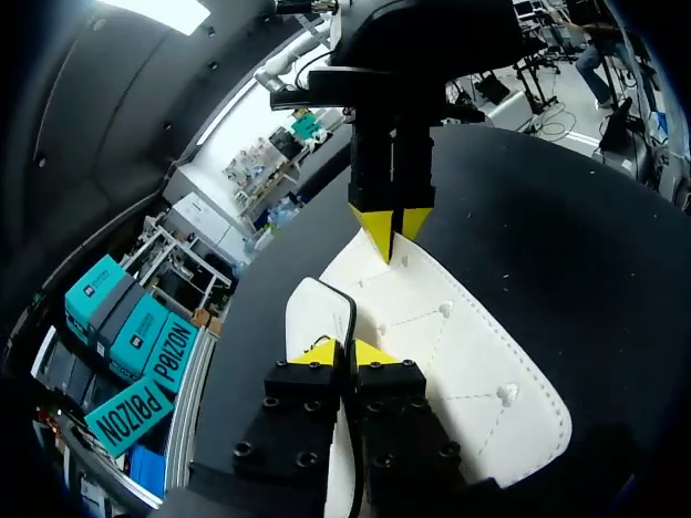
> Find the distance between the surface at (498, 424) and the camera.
Roughly 6 cm.
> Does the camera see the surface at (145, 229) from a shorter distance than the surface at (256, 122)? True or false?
True.
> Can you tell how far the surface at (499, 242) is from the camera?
Depth: 16 cm.
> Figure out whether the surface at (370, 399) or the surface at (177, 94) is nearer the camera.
The surface at (370, 399), by the look of it.
